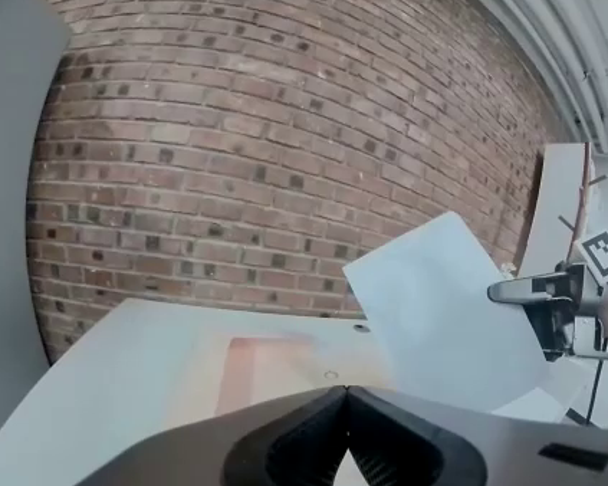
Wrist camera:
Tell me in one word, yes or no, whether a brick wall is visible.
Yes
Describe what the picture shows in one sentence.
A gripper on the right holds a white sheet over a white table in front of a brick wall, with another gripper's dark fingers at the bottom edge.
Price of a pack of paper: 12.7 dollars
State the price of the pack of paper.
12.7 dollars
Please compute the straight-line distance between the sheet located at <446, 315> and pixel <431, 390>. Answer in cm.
Close to 10.1 cm.
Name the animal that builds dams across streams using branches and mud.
The beaver
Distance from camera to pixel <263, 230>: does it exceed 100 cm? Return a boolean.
False
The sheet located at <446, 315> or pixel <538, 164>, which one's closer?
The sheet located at <446, 315> is closer.
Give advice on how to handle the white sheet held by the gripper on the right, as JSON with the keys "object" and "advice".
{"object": "white sheet", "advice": "Grip it gently near the edge and move it slowly so it doesn't crease or tear."}
